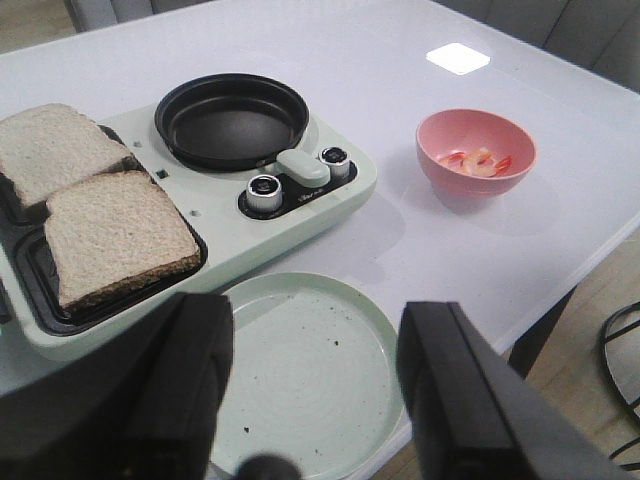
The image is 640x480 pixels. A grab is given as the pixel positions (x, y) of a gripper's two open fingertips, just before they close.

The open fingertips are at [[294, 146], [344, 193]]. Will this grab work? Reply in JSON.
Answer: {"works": false, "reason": "slips"}

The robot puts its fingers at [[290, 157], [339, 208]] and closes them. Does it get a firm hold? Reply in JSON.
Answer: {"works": true}

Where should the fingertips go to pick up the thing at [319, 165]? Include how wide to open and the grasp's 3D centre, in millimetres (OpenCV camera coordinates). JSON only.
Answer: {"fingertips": [[273, 163], [342, 202]], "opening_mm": 89, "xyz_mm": [-14, -35, 479]}

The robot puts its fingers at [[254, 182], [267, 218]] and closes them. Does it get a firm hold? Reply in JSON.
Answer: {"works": true}

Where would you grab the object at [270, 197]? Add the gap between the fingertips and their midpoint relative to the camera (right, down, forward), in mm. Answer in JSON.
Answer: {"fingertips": [[248, 179], [268, 224]], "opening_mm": 67, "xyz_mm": [-60, -16, 466]}

